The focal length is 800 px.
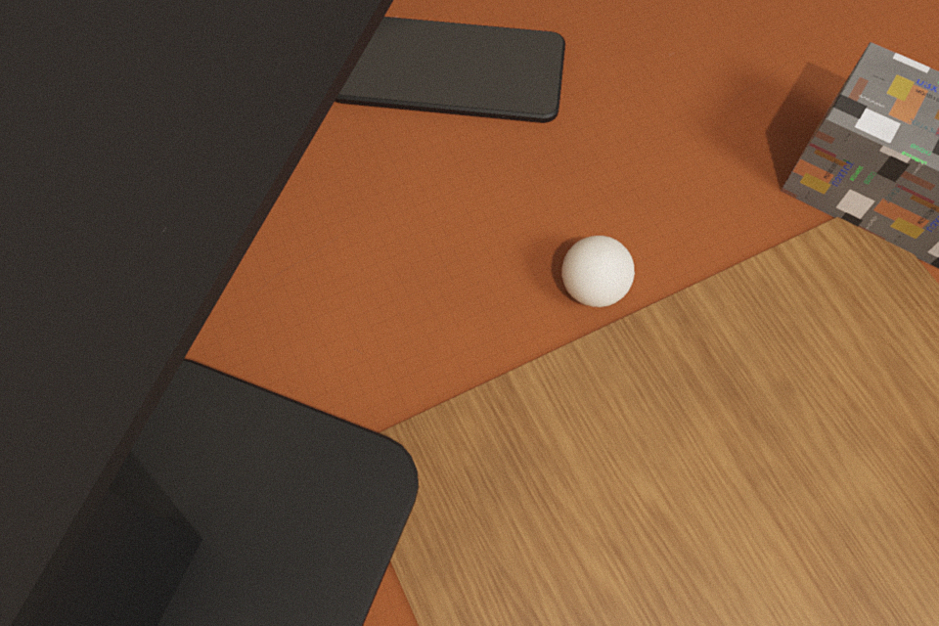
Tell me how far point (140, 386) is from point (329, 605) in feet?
0.549

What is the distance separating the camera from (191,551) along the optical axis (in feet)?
1.277

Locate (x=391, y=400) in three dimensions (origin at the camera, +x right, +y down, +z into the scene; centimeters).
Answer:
(-4.3, 4.9, 44.1)

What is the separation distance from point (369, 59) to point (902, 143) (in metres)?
0.327

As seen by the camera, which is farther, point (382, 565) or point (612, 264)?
point (612, 264)

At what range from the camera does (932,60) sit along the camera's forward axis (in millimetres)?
539

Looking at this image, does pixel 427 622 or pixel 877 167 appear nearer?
pixel 427 622

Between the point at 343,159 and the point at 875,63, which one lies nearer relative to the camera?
the point at 875,63

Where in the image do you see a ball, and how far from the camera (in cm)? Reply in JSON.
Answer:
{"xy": [598, 271], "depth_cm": 43.1}

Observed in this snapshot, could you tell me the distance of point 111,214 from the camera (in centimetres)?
22.6

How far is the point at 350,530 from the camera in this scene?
0.399 meters

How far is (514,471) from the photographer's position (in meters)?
0.421

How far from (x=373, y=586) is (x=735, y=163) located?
1.098ft

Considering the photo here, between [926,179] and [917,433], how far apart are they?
0.136 m

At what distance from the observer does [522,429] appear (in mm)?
431

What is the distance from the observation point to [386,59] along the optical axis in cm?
53.3

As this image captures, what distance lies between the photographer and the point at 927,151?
0.421 metres

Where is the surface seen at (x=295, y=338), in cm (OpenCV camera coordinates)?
(-10.0, 1.5, 45.7)
